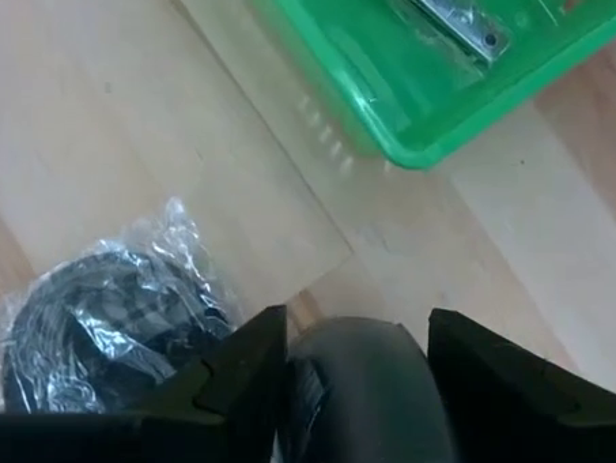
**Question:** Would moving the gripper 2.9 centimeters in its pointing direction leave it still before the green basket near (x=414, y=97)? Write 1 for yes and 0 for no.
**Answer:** 1

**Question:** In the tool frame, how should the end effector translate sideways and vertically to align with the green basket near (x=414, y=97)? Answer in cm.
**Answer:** Right by 2.3 centimeters, then up by 5.0 centimeters.

